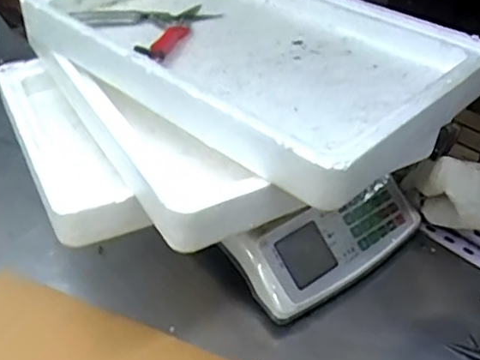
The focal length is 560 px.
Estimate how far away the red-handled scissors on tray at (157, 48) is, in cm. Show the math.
Opposite edges: (80, 21), (223, 14)
True span ≈ 16.2 cm
Span in the image = √((223 - 80)² + (21 - 14)²) = 143 px
Distance from the camera = focal length · true span / span in the image = 560 · 16.2 / 143 = 63.4 cm
